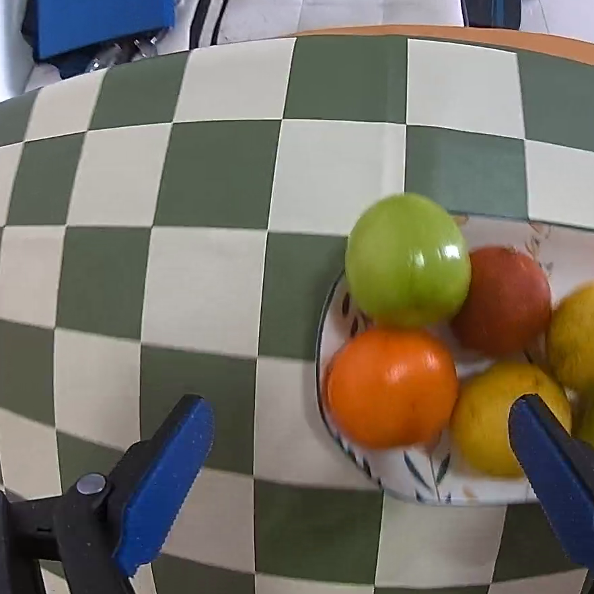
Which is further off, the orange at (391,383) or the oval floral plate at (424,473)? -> The oval floral plate, I'd say.
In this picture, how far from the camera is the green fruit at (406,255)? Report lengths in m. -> Roughly 0.163 m.
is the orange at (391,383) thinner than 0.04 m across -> No
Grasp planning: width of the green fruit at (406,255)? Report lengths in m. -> roughly 0.054 m
